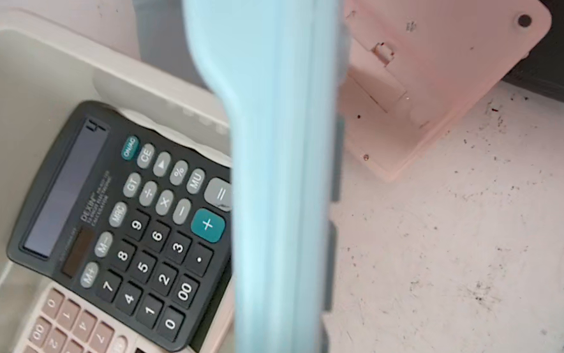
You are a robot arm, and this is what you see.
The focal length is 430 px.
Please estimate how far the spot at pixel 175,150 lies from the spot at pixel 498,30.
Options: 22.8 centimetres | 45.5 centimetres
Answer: 22.8 centimetres
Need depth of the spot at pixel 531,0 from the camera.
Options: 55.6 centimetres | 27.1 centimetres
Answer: 27.1 centimetres
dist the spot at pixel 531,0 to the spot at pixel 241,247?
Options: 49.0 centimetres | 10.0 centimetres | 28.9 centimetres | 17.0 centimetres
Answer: 28.9 centimetres
